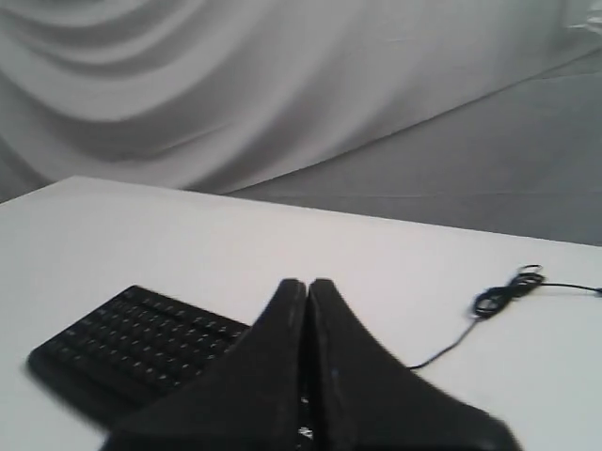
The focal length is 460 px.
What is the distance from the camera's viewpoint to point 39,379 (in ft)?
1.53

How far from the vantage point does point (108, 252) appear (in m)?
0.72

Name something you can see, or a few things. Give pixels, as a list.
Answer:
- cable (499,301)

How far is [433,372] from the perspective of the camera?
425 millimetres

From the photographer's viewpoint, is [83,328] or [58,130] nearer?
[83,328]

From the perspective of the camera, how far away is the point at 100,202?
3.058 ft

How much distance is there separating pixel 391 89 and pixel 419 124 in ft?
0.34

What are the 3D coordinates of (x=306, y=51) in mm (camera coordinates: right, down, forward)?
(13, -337, 1004)

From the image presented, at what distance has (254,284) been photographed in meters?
0.59

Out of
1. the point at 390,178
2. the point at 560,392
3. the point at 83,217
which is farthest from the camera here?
the point at 390,178

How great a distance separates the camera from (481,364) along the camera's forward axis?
0.43 meters

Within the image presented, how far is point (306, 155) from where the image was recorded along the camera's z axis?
1144 mm

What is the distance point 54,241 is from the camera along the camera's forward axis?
0.77 m

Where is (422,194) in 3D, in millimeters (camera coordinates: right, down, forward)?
(292, -30, 1107)

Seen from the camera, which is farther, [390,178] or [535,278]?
[390,178]

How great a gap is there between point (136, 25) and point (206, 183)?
410 millimetres

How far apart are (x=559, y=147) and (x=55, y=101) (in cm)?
123.2

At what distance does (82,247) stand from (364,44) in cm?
66.6
